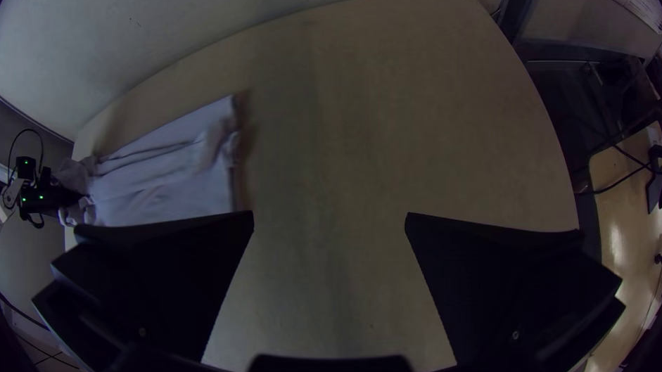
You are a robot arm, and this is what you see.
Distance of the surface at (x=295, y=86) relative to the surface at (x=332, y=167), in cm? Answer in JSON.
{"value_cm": 12.3}
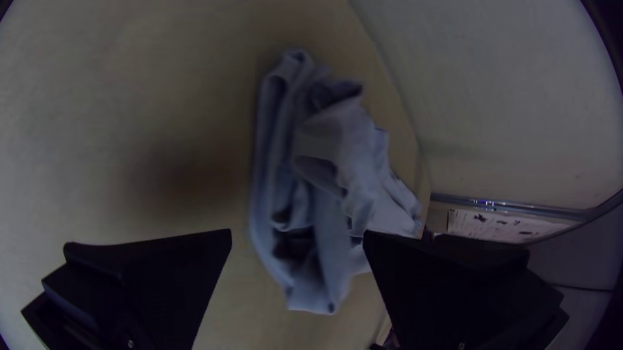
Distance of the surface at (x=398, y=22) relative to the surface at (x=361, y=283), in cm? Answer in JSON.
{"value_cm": 45.0}
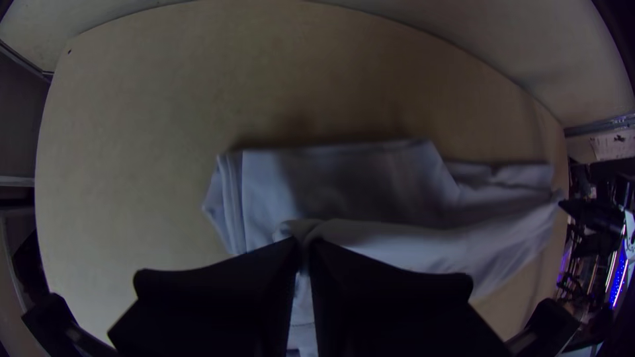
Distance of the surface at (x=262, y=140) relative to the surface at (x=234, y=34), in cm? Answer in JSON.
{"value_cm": 10.9}
